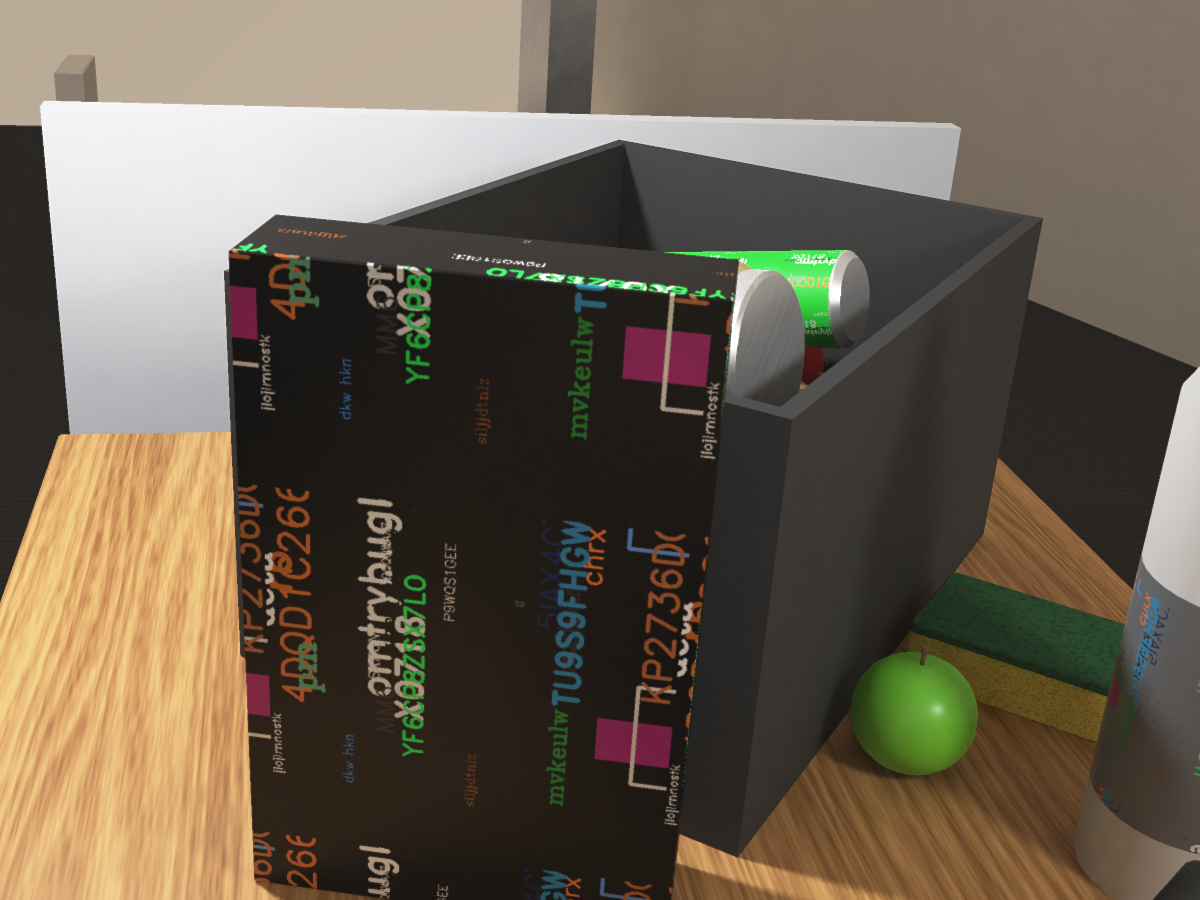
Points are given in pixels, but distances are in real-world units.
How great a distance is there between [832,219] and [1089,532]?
1784 mm

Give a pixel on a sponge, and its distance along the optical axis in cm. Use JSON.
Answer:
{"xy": [1022, 652], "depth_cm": 80.0}

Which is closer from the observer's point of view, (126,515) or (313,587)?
(313,587)

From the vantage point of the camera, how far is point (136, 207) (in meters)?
1.116

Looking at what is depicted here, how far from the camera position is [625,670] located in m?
0.583

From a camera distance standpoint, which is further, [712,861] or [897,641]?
[897,641]

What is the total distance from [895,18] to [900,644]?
11.448 feet

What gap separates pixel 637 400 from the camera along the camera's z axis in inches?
21.15

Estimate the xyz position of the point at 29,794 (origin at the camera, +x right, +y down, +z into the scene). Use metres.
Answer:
(-0.267, 0.161, 0.696)

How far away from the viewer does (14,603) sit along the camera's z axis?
2.788 ft

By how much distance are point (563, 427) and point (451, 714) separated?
5.40 inches

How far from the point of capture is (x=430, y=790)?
619 millimetres

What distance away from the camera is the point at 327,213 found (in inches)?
45.04

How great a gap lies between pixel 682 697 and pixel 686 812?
13.0 centimetres

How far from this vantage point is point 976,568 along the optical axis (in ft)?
3.158

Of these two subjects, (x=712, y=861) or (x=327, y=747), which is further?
(x=712, y=861)

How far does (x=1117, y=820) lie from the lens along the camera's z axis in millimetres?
667

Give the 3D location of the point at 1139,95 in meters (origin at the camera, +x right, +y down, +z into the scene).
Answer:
(1.242, -0.816, 3.423)
